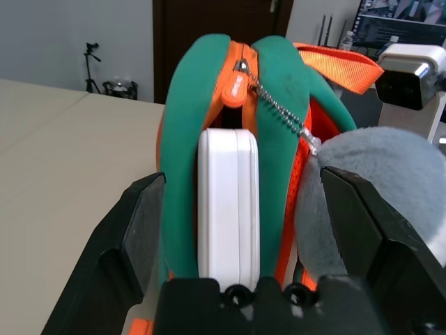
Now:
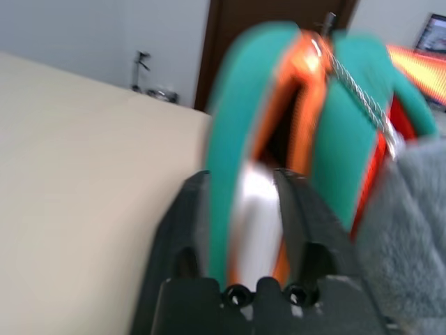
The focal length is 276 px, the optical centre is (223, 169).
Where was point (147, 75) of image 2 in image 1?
[100, 67]
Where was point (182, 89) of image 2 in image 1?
[140, 78]
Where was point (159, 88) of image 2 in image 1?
[115, 78]
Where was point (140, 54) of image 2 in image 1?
[88, 45]
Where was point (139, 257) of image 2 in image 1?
hidden
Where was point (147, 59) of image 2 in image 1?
[96, 50]
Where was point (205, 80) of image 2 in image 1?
[161, 65]
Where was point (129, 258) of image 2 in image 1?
hidden
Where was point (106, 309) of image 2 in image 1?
hidden
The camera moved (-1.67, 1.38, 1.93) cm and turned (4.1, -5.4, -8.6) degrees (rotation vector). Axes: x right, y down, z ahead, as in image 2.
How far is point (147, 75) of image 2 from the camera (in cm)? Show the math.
Match in image 1: (100, 67)
Lens distortion: small
Corrected for the turn = (100, 67) rotated by (-4.1, 5.4, 8.6) degrees = (147, 78)
Parallax in y = 78 - 75 = 3 px, too small to triangulate
Depth by eye ≈ 240.5 cm
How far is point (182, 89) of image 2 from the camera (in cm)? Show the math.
Match in image 1: (140, 78)
Lens distortion: small
Corrected for the turn = (140, 78) rotated by (-4.1, 5.4, 8.6) degrees = (181, 92)
Parallax in y = 92 - 89 = 3 px, too small to triangulate
Depth by eye ≈ 239.1 cm
